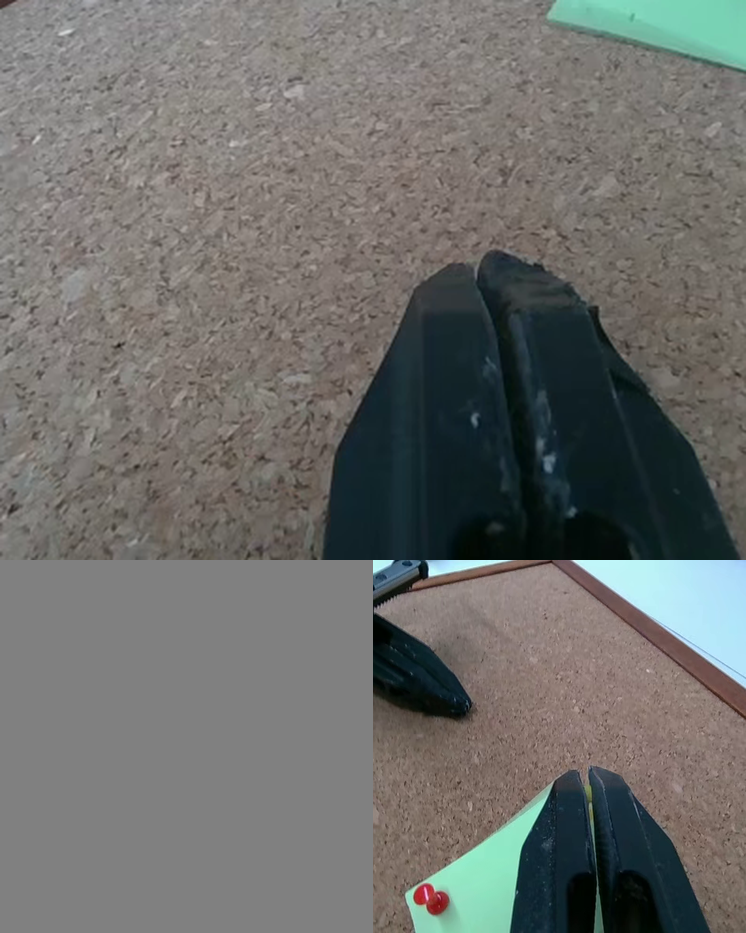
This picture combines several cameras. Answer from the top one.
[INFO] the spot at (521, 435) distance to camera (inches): 2.6
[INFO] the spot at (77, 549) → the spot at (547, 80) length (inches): 4.3
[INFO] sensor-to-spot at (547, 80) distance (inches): 5.4
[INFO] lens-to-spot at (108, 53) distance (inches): 6.1
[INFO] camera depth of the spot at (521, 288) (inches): 3.5
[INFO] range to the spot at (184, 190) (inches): 5.0
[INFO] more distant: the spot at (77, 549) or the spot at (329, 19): spot at (329, 19)
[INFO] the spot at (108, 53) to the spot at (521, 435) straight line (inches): 5.1
